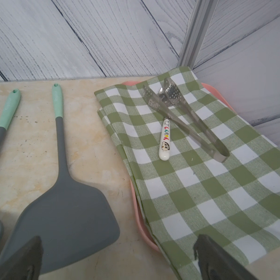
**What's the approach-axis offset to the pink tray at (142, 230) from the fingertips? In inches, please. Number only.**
1.8

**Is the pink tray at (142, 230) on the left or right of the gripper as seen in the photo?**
right

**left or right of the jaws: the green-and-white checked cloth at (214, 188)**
right

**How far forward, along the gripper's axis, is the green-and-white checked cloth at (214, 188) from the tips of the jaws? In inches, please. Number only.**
3.6

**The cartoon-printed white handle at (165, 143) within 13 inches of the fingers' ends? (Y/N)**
Y

